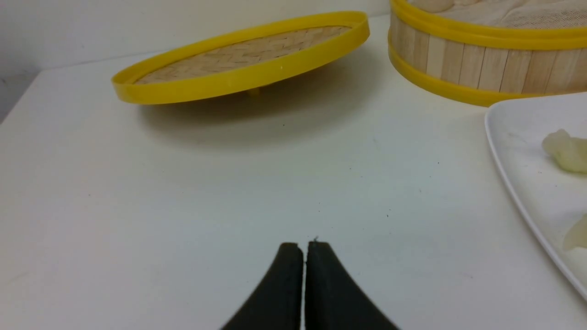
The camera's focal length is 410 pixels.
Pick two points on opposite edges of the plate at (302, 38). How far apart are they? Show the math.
Real size ≈ 23.5 cm
Opposite edges: (115, 91), (369, 33)
Apparent size = √((369 − 115)² + (91 − 33)²) = 261 px
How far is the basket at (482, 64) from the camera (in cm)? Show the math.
Real size ≈ 7.2 cm
Opposite edges: (479, 105), (491, 26)
Apparent size = √((491 − 479)² + (105 − 26)²) = 80 px
Distance = focal length × real size ÷ apparent size = 410 × 7.2 ÷ 80 = 36.9 cm
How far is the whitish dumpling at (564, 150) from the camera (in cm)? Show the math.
Real size ≈ 2.8 cm
Opposite edges: (564, 130), (564, 169)
Apparent size = 169 − 130 = 39 px
Distance = focal length × real size ÷ apparent size = 410 × 2.8 ÷ 39 = 29.4 cm
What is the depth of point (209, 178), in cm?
35.7
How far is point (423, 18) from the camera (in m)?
0.380
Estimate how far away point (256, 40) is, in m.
0.528
